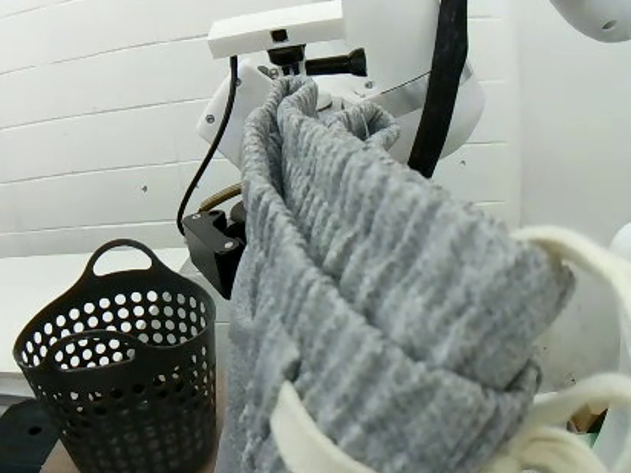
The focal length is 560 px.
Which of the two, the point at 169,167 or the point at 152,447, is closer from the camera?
the point at 152,447

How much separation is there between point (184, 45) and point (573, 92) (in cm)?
117.7

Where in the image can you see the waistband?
[383, 308]

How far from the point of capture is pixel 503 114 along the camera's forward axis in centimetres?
157.1

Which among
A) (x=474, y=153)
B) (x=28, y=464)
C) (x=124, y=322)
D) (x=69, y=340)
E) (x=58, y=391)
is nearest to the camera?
(x=58, y=391)

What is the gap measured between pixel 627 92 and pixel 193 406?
160.8 cm

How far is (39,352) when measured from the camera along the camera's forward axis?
0.61 metres

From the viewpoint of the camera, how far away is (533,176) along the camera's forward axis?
1.62 metres

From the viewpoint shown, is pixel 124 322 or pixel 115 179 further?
pixel 115 179

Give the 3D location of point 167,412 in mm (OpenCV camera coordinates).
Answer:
(-156, 189, 557)

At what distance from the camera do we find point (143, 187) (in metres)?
1.65

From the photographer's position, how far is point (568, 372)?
68.83 inches

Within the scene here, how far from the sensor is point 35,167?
5.381ft

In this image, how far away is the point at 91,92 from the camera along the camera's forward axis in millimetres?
1568

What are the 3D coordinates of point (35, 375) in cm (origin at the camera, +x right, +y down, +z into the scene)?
(-28.1, 14.1, 49.7)

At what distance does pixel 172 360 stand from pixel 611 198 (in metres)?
1.59

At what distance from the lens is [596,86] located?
1.53m

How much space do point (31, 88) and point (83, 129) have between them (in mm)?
232
